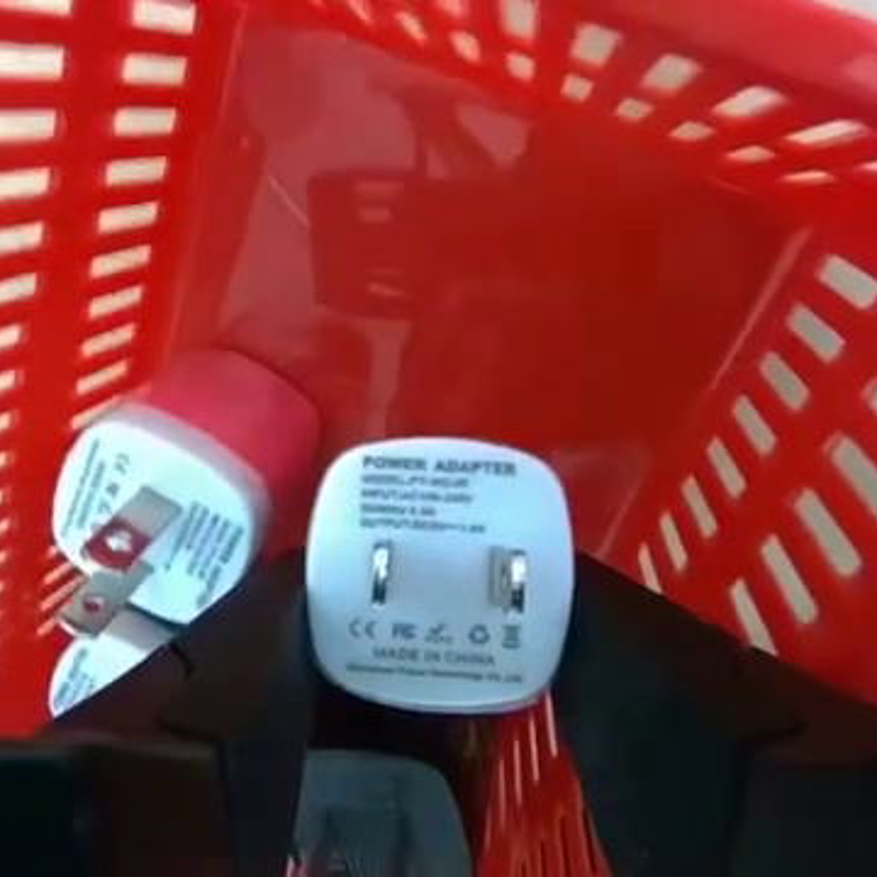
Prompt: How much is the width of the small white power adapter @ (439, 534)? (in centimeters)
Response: I'd say 2.9 centimeters.

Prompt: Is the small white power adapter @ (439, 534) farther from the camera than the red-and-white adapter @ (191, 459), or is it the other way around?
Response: The red-and-white adapter, by depth.

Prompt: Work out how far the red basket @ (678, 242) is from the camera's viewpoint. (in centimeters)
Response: The camera is 10.8 centimeters from the red basket @ (678, 242).

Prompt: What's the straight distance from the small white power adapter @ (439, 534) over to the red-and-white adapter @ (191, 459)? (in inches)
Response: Somewhere around 1.6 inches.

